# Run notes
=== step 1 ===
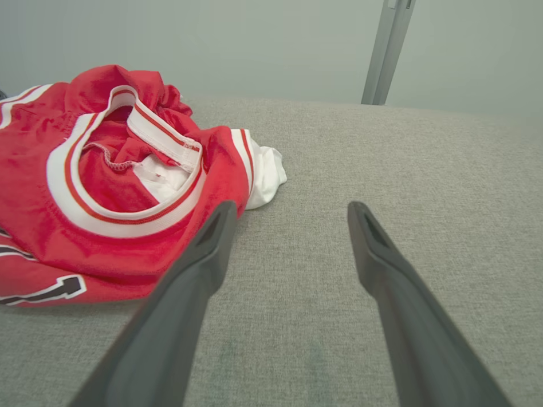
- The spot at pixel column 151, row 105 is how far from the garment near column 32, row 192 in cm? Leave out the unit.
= 10.7
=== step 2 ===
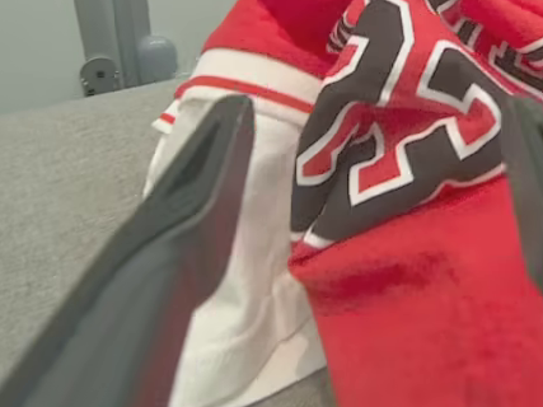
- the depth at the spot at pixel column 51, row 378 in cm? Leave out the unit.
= 7.0
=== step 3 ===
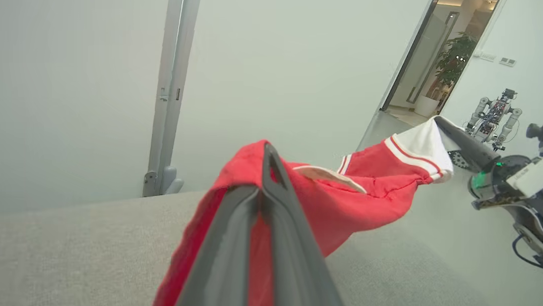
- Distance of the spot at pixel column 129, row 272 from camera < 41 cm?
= yes
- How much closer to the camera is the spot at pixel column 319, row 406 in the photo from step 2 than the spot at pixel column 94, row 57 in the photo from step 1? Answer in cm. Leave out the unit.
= 43.0
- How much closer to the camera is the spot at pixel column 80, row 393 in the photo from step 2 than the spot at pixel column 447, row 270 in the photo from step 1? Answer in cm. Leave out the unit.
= 11.9
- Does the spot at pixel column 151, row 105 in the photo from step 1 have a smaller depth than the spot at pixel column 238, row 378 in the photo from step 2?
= no
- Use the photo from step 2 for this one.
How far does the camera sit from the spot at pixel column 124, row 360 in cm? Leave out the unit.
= 7.3
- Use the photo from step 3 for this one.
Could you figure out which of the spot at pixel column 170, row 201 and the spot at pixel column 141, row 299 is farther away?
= spot at pixel column 170, row 201
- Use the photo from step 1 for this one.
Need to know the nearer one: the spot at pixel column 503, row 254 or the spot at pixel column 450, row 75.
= spot at pixel column 503, row 254
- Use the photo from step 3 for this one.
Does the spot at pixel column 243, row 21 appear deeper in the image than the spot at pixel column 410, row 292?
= yes
